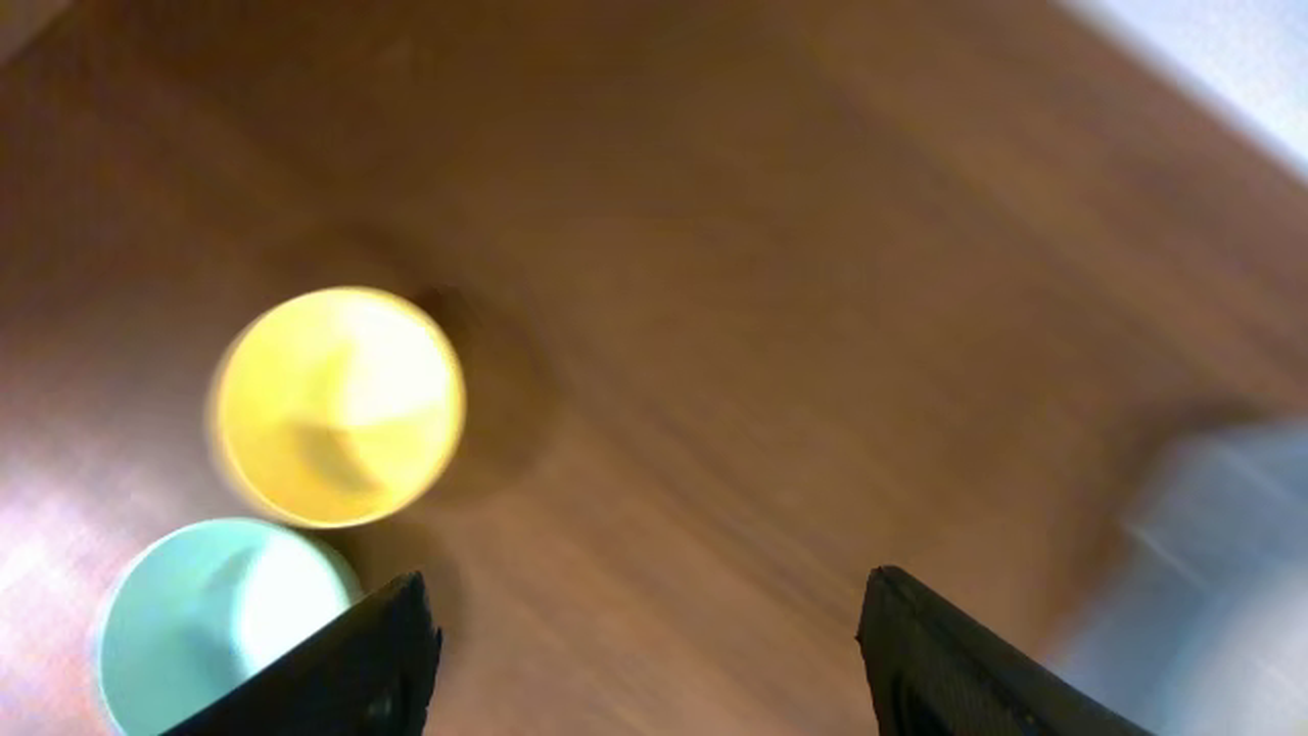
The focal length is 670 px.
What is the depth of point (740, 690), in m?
0.363
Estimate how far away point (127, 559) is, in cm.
36.0
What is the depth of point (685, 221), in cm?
40.1
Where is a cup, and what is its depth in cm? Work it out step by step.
Location: (338, 381)
Edges: (308, 295), (364, 521)
Span in pixels = sqrt((364 - 308)^2 + (521 - 295)^2) = 233 px
True span: about 12.1 cm
Depth = focal length * true span / span in pixels = 670 * 12.1 / 233 = 34.8 cm
